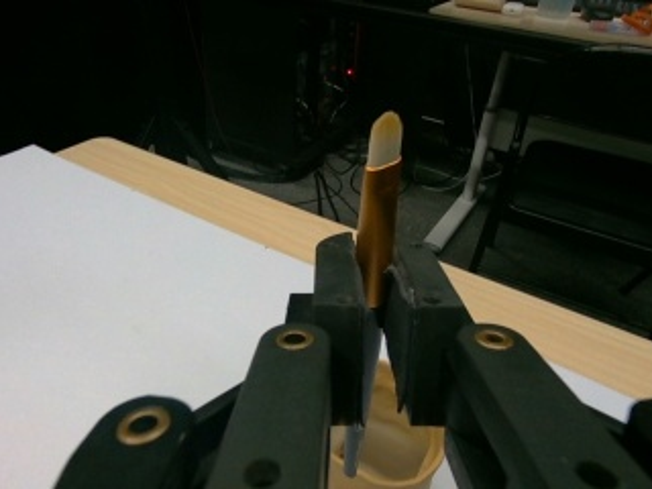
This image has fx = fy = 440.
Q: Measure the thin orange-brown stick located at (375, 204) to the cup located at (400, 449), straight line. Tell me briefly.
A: Estimated: 21.9 centimeters.
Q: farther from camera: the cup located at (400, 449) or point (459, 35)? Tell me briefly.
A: The more distant is point (459, 35).
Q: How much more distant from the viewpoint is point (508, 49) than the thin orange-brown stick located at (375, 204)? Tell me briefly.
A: Around 76.6 centimeters, I think.
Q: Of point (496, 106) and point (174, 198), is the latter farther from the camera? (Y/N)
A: N
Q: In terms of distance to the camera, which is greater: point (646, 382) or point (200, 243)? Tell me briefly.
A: Point (200, 243).
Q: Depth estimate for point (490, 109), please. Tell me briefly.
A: Point (490, 109) sits about 144.7 centimeters away.
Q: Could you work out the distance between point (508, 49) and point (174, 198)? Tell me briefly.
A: Approximately 70.5 centimeters.
